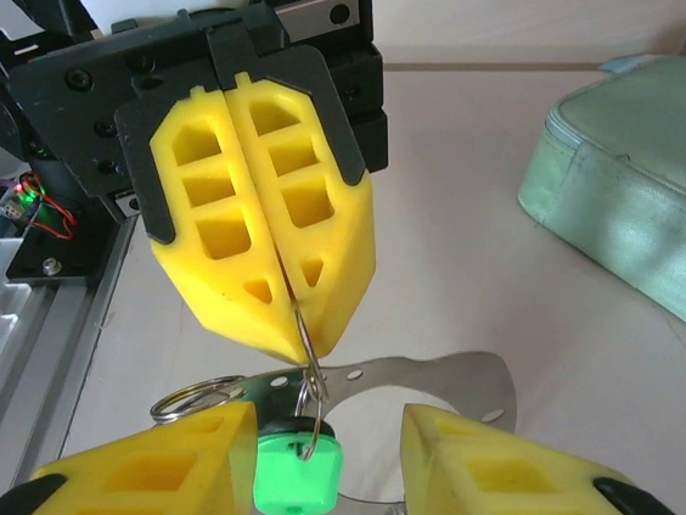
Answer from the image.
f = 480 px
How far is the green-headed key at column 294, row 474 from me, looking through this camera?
4.1 inches.
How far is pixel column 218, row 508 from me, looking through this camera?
2.5 inches.
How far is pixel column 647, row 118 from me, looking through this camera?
15.3 inches.
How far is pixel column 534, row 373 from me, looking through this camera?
12.7 inches.
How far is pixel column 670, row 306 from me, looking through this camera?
14.0 inches.
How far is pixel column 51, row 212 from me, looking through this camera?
14.9 inches.
